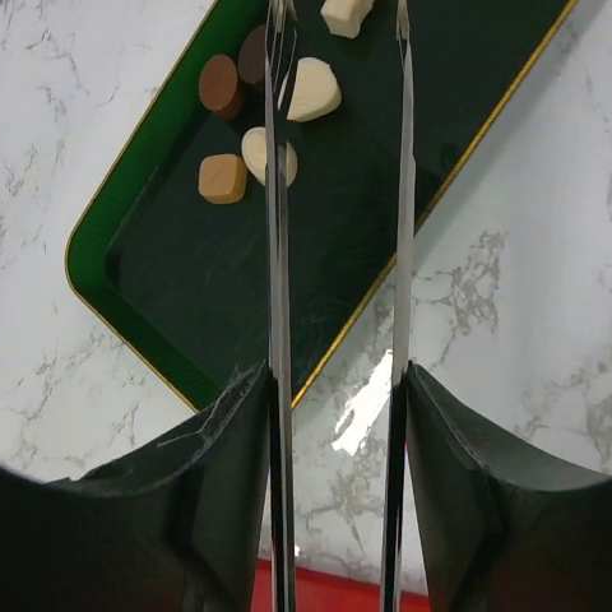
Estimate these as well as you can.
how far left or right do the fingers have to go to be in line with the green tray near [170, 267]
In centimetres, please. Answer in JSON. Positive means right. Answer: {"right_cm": -10.2}
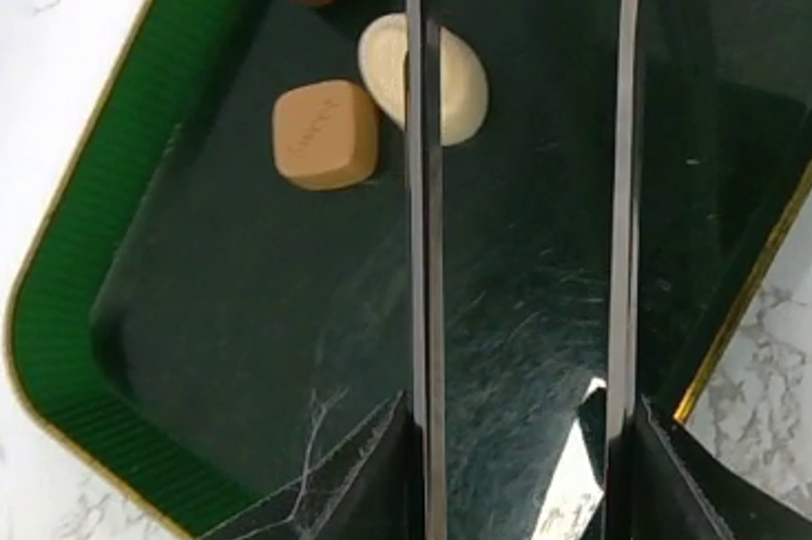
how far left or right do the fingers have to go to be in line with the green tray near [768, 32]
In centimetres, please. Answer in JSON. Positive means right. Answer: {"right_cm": 5.8}
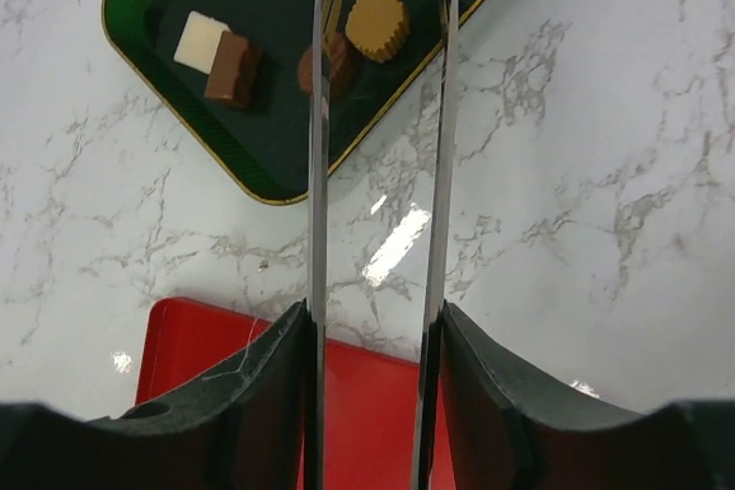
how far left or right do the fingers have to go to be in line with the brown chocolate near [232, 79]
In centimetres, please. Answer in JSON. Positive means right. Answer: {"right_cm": -7.3}
